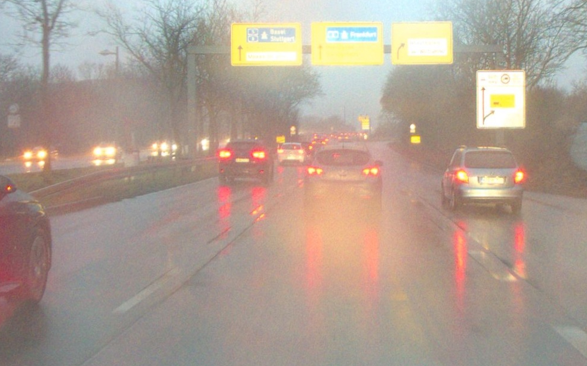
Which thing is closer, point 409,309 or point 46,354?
point 46,354

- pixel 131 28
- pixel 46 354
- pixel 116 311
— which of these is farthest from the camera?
pixel 131 28

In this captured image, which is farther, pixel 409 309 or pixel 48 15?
pixel 409 309

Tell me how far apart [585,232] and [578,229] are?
0.38m

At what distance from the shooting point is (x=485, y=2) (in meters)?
46.5

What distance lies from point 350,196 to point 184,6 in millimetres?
28127

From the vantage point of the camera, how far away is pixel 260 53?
47.3m

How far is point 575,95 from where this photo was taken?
46166mm

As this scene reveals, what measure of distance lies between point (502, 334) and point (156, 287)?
3844cm

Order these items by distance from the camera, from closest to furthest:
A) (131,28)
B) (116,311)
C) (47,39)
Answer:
(116,311) < (47,39) < (131,28)

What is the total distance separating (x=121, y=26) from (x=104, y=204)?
33463mm

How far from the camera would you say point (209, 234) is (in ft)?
156

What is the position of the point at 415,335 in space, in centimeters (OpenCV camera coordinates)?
(599, 711, 4719)

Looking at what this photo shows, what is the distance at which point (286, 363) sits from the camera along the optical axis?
1847 inches

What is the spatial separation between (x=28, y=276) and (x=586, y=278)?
4085 cm

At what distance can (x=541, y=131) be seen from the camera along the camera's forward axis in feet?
153

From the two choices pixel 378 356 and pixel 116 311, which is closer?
pixel 116 311

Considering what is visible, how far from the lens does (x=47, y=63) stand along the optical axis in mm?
33899

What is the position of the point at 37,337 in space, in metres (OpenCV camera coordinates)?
(-2.01, 1.16, 7.82)

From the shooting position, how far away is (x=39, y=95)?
33.7 metres

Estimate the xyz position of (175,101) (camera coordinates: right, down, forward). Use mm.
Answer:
(-5693, -3796, 47306)

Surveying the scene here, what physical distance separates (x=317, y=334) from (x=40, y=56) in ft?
65.4

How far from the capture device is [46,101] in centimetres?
3392
